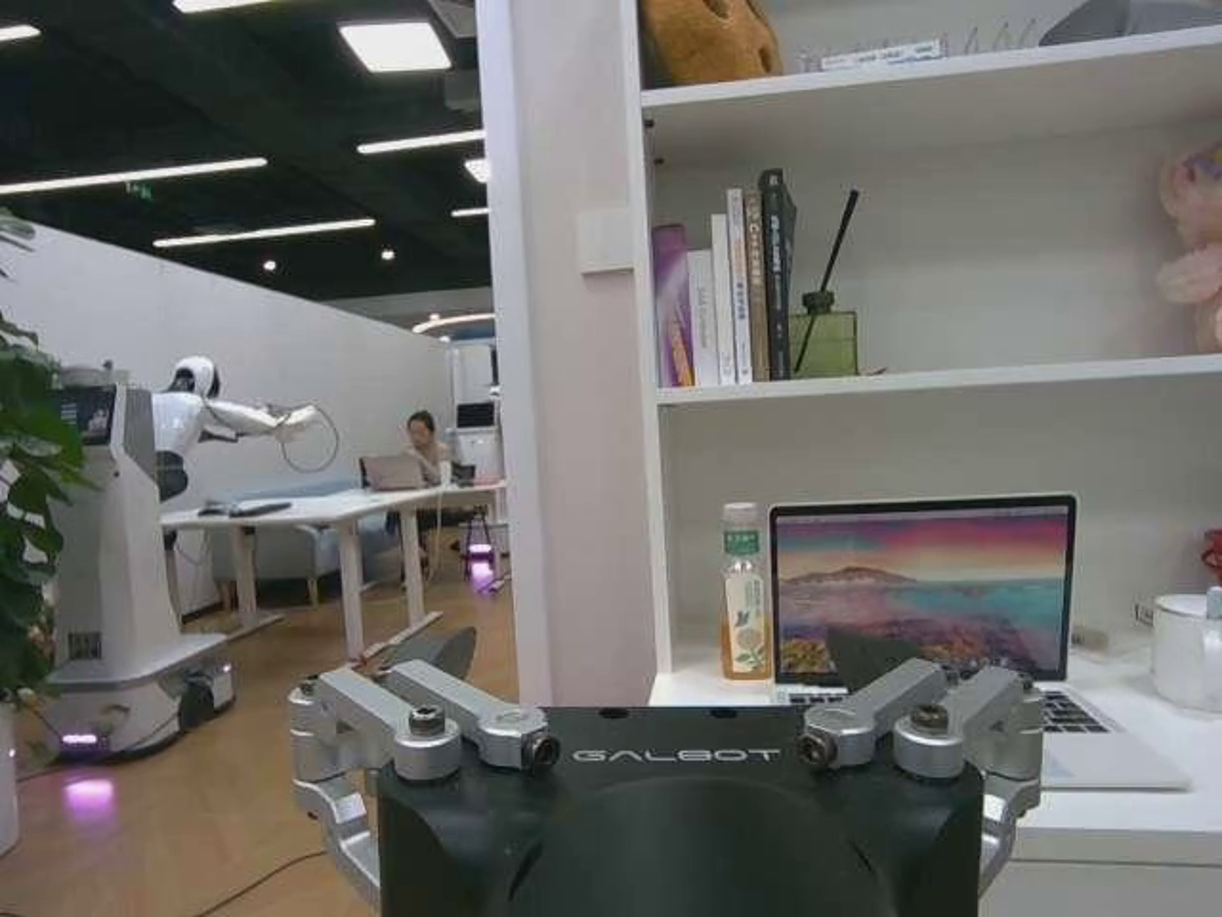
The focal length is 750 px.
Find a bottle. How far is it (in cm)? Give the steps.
Position in the image: (743, 595)
Edges: (746, 503), (746, 679)
Size in pixels = 679 - 503 = 176 px
Actual size ≈ 20.3 cm
Distance = focal length × actual size / size in pixels = 750 × 20.3 / 176 = 86.5 cm
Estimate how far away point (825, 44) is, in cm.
105.4
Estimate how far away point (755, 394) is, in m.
0.862
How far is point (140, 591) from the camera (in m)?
2.526
